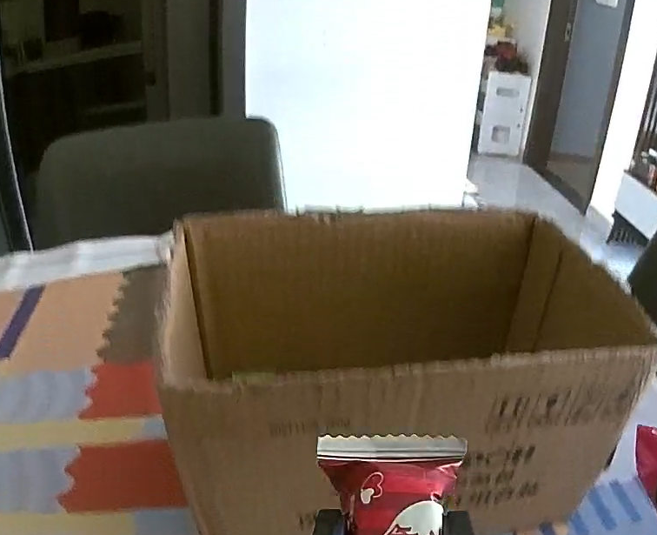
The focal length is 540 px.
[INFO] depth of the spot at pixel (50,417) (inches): 15
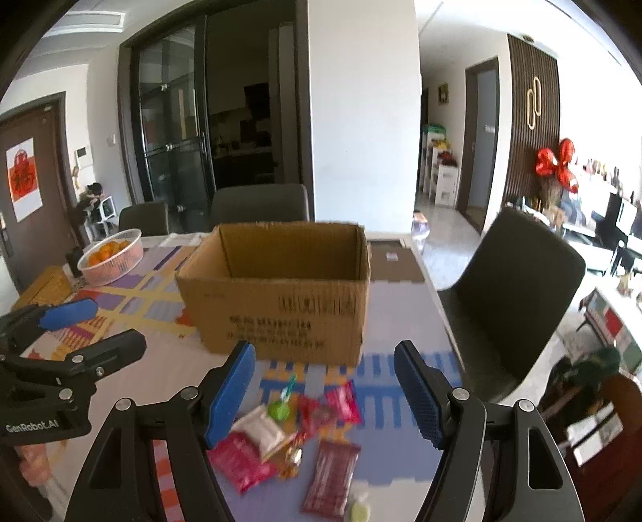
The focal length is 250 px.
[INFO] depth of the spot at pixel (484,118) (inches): 89
